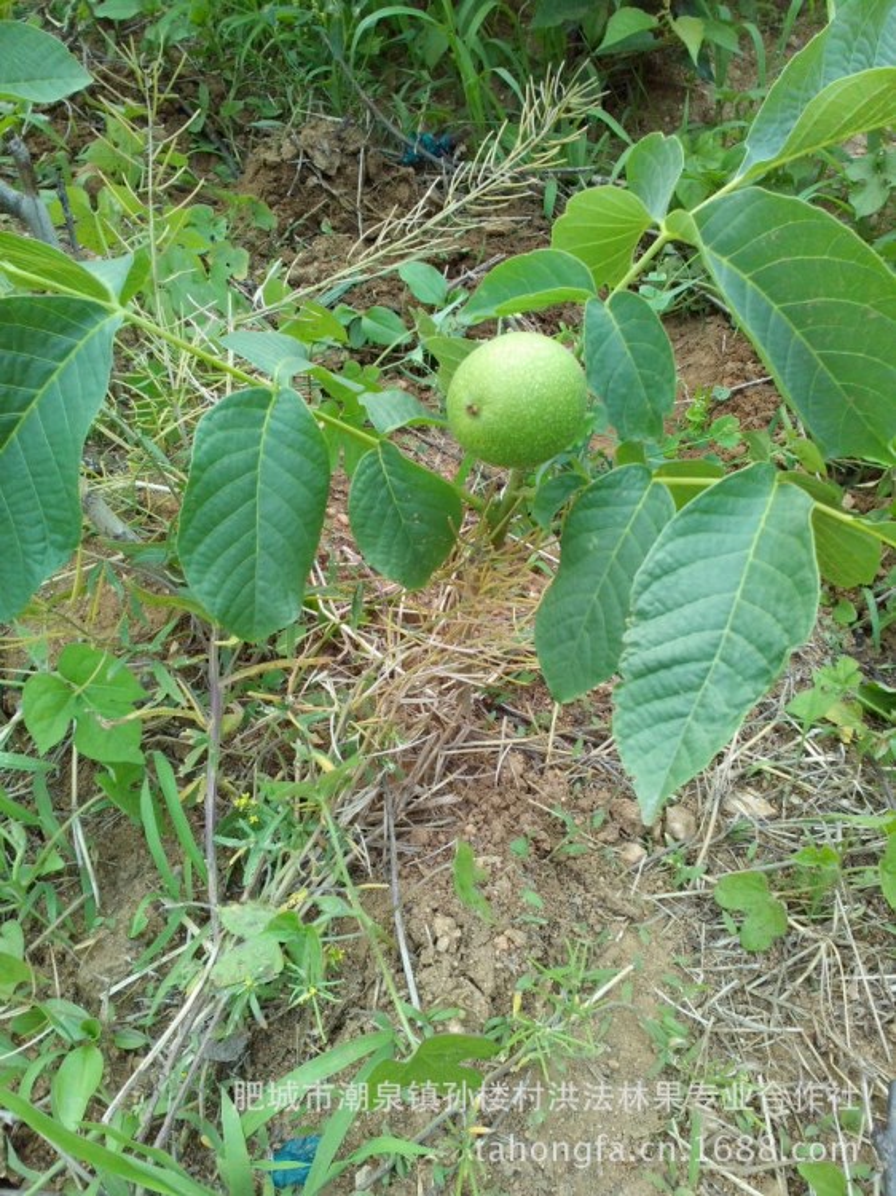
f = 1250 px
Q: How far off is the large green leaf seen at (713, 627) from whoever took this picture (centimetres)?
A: Approximately 39.1 centimetres
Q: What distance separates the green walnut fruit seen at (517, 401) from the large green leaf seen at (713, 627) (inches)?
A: Approximately 4.0 inches
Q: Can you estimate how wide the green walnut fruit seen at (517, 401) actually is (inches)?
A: Approximately 1.9 inches
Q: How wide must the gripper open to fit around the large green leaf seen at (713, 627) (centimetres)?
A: Approximately 5.2 centimetres
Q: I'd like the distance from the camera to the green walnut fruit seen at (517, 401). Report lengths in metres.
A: Approximately 0.421 metres
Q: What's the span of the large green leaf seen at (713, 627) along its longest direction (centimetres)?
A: Approximately 11.5 centimetres
